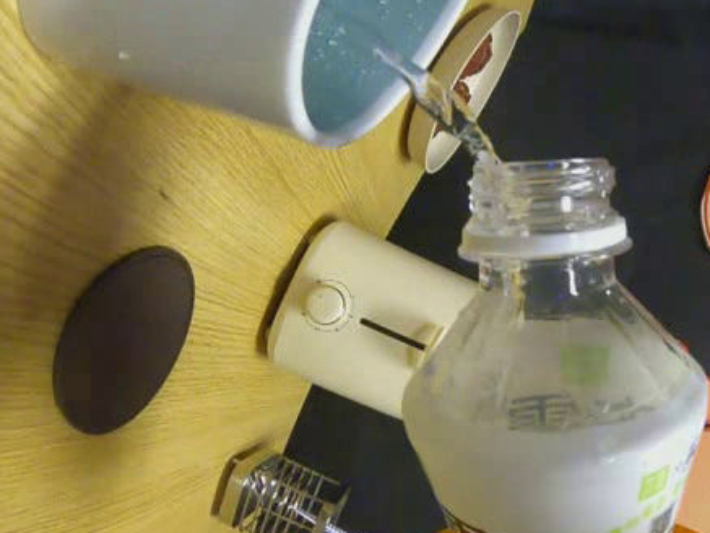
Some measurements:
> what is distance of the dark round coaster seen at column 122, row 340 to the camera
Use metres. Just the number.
0.217
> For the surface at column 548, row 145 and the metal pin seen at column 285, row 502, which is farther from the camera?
surface at column 548, row 145
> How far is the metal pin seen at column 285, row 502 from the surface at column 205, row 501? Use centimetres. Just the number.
7.4
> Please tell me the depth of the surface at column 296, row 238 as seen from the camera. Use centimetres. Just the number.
35.9
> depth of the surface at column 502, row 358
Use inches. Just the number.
3.3
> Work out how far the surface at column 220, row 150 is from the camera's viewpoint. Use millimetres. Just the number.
238
